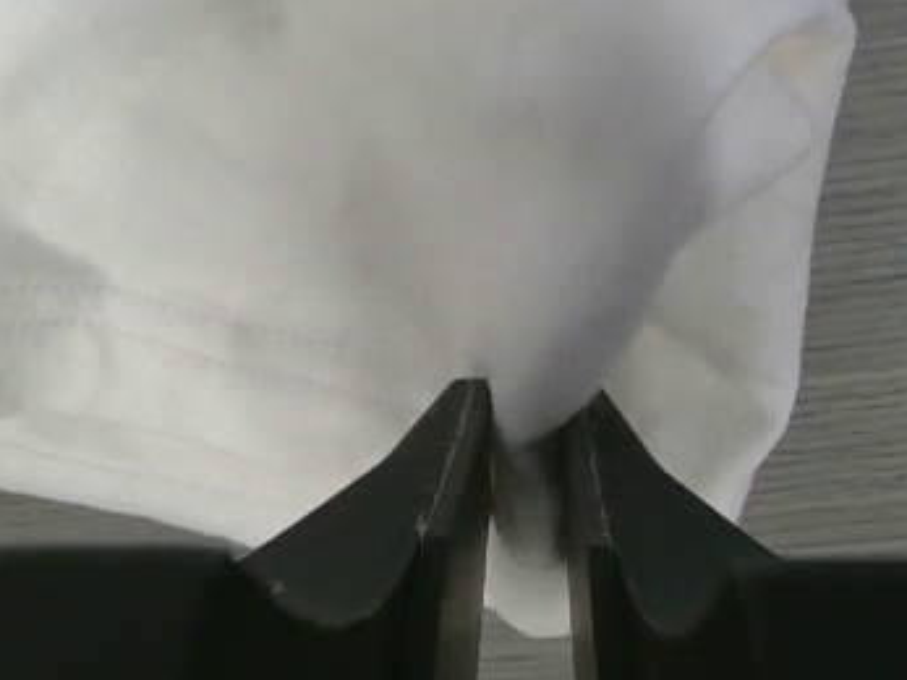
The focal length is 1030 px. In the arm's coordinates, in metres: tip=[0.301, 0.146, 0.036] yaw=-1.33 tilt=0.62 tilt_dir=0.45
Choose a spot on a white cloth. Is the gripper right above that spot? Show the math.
White cloth: at (257, 48)
Where the gripper would land: (523, 407)
Gap right in the picture ≈ -0.036 m
Gap up in the picture ≈ 0.051 m
Picture right, in the arm's axes = (cos(yaw), sin(yaw)) = (cos(-1.33), sin(-1.33)) = (0.238, -0.971)
Picture up, in the arm's axes = (-sin(yaw), cos(yaw)) = (0.971, 0.238)
Move = gap right × picture right + gap up × picture up = -0.036 × (0.238, -0.971) + 0.051 × (0.971, 0.238) = (0.041, 0.047) m
Target = tip + move = (0.301, 0.146) + (0.041, 0.047) = (0.342, 0.193) m
Length of the move = √(0.041² + 0.047²) = 0.062 m
Lined up (within 0.02 m)? 0.062 ≥ 0.02, so no
